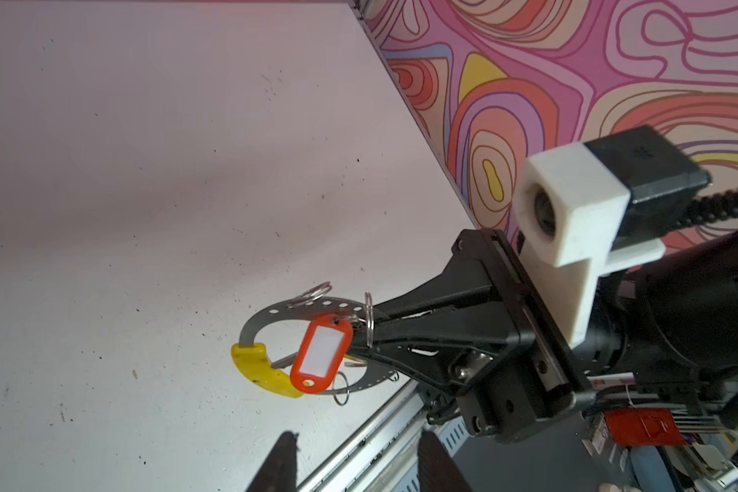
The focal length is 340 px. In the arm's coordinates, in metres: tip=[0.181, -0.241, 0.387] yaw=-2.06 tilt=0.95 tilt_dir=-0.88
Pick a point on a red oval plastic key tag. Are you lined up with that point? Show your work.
Red oval plastic key tag: pixel (327, 339)
Spot straight below the gripper: (204, 422)
Error right in the image ≈ 0.015 m
Error up in the image ≈ 0.041 m
Image right, in the arm's axes = (cos(yaw), sin(yaw)) = (cos(-2.06), sin(-2.06)) = (-0.470, -0.883)
Image up, in the arm's axes = (-sin(yaw), cos(yaw)) = (0.883, -0.470)
Move = error right × image right + error up × image up = 0.015 × (-0.470, -0.883) + 0.041 × (0.883, -0.470) = (0.029, -0.033) m
Target = tip + move = (0.181, -0.241) + (0.029, -0.033) = (0.210, -0.274) m
Length of the move = √(0.029² + (-0.033)²) = 0.044 m
Lined up (within 0.02 m)? 0.044 ≥ 0.02, so no
